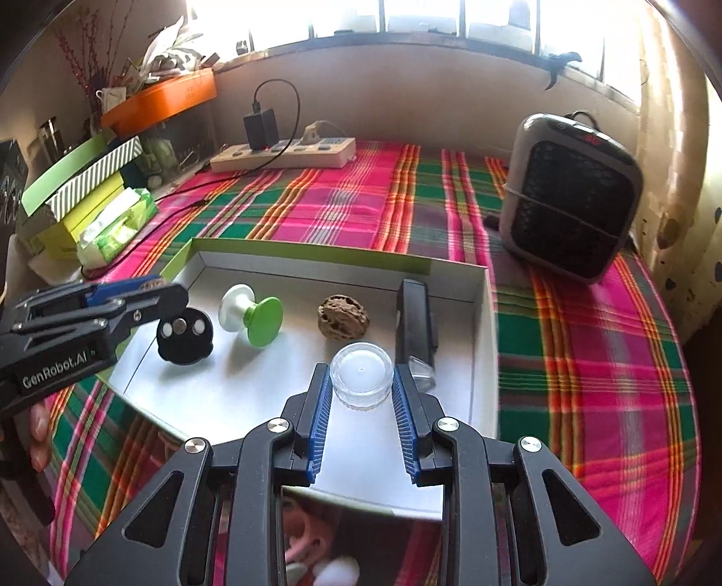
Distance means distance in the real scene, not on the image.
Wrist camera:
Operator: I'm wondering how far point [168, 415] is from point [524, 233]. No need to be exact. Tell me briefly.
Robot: Close to 0.30 m.
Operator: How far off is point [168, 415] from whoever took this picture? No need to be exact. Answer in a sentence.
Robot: Point [168, 415] sits about 0.14 m away.
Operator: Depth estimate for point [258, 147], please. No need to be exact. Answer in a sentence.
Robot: The camera is 0.38 m from point [258, 147].
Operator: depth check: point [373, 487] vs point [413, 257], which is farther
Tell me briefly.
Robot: Probably point [413, 257].
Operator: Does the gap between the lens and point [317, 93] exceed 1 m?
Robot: no
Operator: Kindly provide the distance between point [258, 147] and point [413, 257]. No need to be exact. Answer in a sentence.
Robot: It's about 0.37 m.
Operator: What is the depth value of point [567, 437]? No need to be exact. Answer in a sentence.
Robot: That's 0.12 m.
